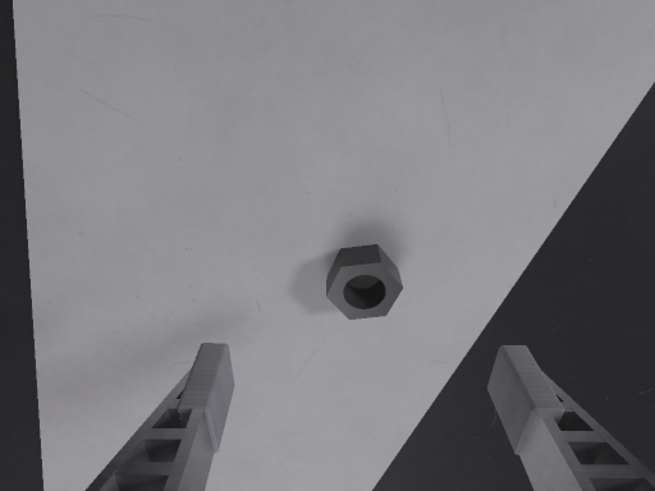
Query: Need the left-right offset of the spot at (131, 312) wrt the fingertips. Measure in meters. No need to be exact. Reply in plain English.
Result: The sideways correction needed to align the end effector with the spot at (131, 312) is 0.12 meters to the left.
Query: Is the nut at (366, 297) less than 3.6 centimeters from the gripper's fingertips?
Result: no
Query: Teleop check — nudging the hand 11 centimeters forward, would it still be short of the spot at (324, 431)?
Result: no
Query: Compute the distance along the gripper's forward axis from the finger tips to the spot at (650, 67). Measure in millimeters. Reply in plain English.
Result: For the fingertips to be even with the spot at (650, 67), the arm must advance 82 millimeters.
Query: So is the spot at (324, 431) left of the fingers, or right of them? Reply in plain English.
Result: Relative to the gripper, the spot at (324, 431) is on the left.
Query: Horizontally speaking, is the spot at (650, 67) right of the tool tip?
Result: yes
